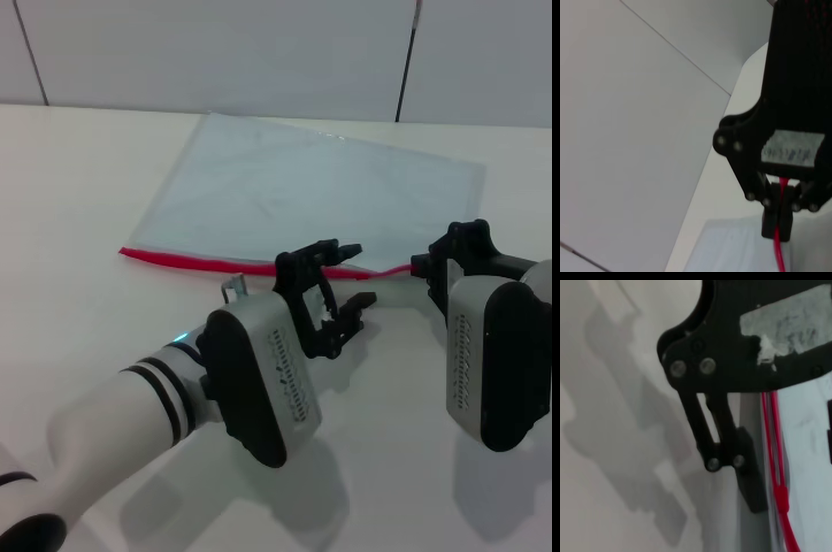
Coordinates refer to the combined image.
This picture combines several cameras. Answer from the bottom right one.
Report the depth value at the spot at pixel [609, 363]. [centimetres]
Around 18.9 cm

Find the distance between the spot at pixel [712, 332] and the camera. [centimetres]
Around 12.9 cm

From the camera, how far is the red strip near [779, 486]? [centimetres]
Around 24.6 cm

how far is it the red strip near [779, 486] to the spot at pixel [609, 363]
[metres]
Around 0.122 m

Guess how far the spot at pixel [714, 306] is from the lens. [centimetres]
Around 12.6 cm

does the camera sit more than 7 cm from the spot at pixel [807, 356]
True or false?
True

